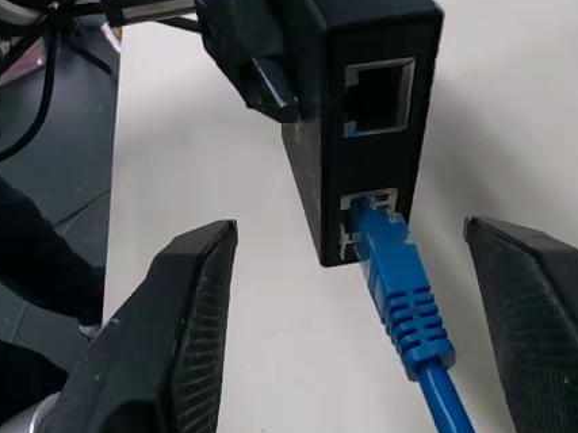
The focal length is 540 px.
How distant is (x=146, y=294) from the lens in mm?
72

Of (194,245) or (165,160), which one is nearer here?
(194,245)

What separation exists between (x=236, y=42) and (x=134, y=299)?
0.202 ft

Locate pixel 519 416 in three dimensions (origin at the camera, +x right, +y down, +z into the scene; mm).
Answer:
(36, 31, 82)

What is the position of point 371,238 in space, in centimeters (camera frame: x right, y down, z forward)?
(1.7, 0.4, 10.7)

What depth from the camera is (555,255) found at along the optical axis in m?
0.08

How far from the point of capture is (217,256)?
0.10m

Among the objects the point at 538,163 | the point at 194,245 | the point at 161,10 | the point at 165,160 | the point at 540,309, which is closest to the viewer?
the point at 540,309

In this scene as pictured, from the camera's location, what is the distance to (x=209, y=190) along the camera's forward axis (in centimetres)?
29.4

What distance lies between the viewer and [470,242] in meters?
0.11

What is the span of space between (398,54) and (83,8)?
201 mm

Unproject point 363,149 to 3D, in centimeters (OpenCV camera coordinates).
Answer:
(1.5, -1.3, 10.4)

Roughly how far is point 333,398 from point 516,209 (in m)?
0.11

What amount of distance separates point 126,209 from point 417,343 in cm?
24.7

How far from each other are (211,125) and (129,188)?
63 mm

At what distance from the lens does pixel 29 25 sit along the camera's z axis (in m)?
0.25

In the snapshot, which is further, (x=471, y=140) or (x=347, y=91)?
(x=471, y=140)

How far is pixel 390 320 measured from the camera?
0.10 meters

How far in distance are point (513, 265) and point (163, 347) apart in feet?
0.18

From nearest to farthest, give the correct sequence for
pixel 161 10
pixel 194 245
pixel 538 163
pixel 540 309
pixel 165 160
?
pixel 540 309
pixel 194 245
pixel 161 10
pixel 538 163
pixel 165 160

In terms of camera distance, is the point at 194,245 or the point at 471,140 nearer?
the point at 194,245

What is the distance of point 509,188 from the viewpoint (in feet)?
0.76

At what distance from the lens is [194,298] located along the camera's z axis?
0.237 ft
